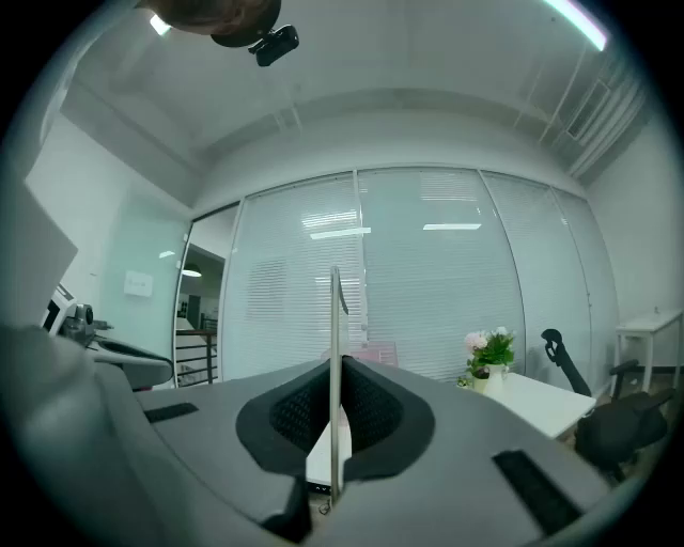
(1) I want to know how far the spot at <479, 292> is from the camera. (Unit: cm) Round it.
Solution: Roughly 81 cm.
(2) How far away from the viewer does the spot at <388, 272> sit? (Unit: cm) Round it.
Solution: Roughly 97 cm.
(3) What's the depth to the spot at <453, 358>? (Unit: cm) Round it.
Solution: Roughly 74 cm.
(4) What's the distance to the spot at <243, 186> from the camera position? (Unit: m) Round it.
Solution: Roughly 1.48 m.
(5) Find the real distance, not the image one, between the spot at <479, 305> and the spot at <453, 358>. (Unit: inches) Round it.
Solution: Roughly 14 in.
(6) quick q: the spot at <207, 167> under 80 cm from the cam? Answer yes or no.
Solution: No.
